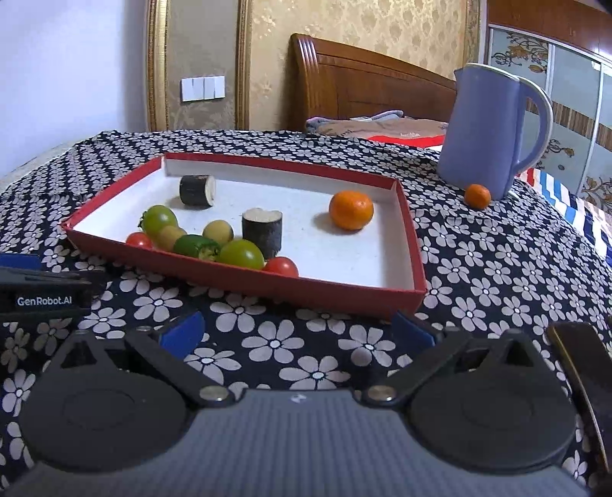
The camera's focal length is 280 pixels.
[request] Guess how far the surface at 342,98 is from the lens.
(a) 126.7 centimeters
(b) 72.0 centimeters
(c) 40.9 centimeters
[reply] a
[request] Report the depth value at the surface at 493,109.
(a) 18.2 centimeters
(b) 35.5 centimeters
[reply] b
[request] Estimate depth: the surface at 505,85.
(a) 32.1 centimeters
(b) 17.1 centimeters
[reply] a
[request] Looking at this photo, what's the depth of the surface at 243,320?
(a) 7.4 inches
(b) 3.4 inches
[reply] a
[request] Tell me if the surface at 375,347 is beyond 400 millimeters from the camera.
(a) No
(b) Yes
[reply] a
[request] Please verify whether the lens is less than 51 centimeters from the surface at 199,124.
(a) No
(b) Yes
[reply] a
